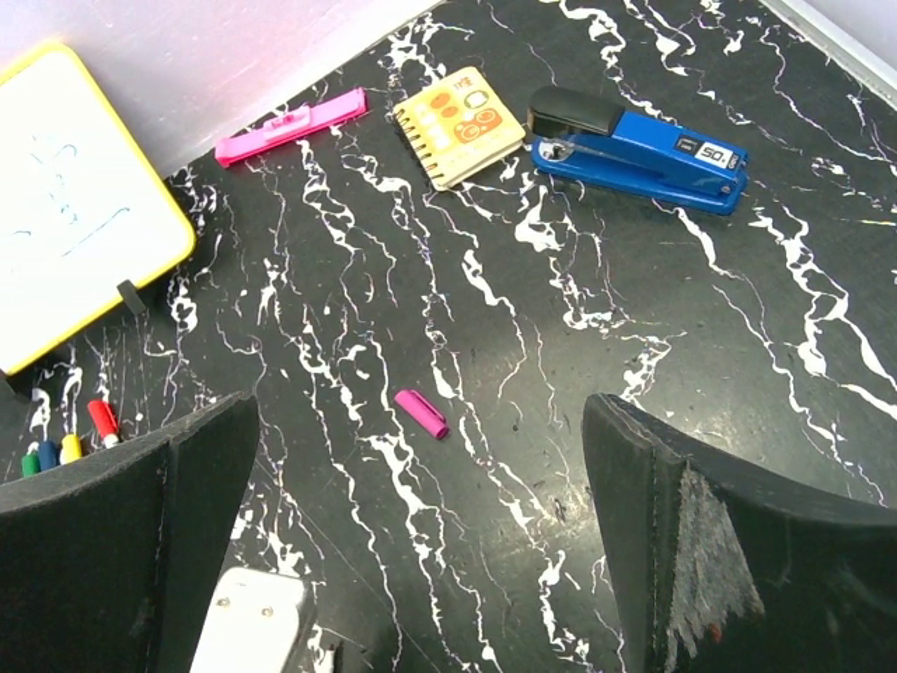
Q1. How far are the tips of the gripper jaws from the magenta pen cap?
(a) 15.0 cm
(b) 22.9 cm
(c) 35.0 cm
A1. b

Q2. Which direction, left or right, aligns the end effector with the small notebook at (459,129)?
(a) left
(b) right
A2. b

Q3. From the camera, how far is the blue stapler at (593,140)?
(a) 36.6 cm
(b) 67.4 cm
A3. a

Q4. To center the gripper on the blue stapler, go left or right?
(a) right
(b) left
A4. a

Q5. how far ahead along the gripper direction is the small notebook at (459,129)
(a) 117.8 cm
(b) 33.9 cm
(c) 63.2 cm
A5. b

